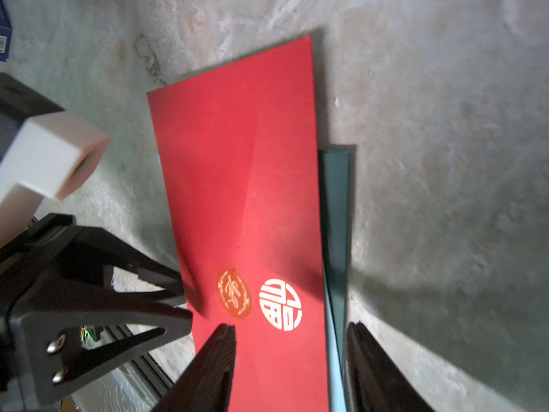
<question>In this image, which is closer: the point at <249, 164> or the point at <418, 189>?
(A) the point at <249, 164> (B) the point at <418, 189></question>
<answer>B</answer>
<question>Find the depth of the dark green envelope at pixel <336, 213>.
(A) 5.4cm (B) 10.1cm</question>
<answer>B</answer>
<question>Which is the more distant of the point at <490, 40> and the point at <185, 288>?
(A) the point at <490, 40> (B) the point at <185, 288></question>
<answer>B</answer>
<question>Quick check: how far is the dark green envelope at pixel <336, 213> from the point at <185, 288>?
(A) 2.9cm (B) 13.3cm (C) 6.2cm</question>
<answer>B</answer>
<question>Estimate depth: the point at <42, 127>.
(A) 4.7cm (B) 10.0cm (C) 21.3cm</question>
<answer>B</answer>
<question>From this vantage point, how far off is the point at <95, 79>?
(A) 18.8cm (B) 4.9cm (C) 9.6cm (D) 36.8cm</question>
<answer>A</answer>
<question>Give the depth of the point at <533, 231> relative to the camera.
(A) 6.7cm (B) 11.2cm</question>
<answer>A</answer>
